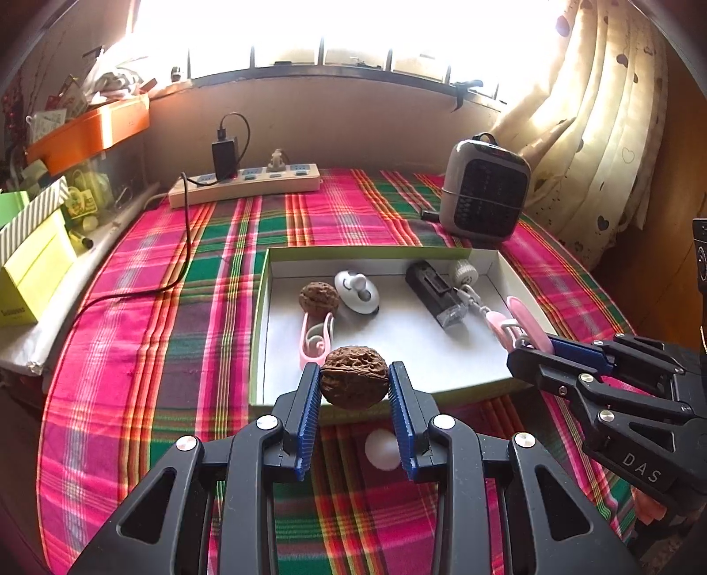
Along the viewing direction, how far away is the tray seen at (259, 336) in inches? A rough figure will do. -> 7 inches
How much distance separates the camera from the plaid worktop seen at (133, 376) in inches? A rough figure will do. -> 6 inches
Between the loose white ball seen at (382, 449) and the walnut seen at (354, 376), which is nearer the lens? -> the walnut
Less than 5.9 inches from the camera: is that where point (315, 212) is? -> no
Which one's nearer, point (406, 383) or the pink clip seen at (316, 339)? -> point (406, 383)
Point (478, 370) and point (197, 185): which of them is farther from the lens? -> point (197, 185)
